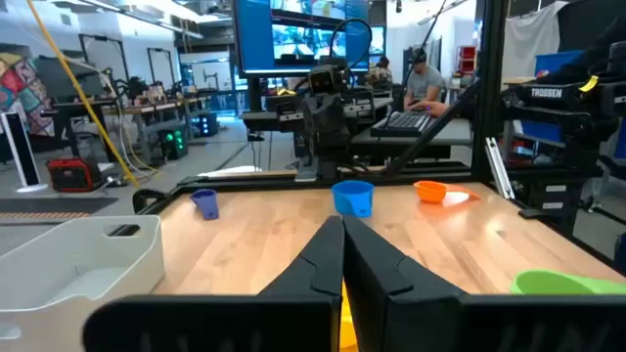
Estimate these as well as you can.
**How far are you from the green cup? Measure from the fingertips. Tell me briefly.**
Distance from the fingertips to the green cup: 34.2 cm.

